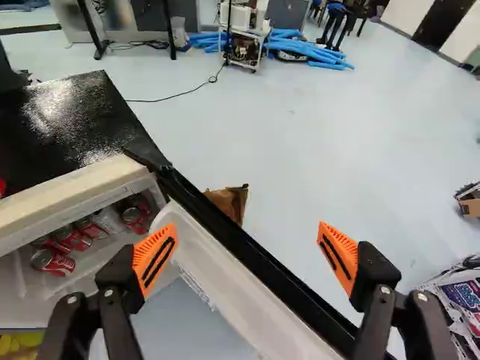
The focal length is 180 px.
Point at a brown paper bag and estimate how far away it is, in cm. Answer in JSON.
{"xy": [229, 199], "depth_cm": 91.6}
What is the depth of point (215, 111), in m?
1.824
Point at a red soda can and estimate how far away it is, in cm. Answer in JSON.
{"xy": [133, 217], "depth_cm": 55.8}
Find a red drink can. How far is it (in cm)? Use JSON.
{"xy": [85, 225], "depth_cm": 51.8}
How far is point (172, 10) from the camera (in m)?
2.305
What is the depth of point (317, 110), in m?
2.089
